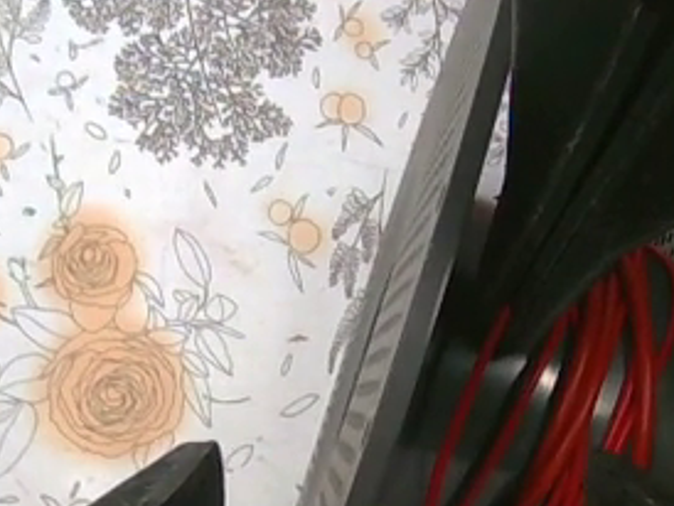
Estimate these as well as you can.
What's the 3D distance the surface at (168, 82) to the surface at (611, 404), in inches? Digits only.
8.1
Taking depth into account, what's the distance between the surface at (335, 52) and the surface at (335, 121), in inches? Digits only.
1.0
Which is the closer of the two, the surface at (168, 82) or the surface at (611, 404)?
surface at (611, 404)
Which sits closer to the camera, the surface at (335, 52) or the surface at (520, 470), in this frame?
surface at (520, 470)
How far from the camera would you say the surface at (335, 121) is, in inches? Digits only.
13.1
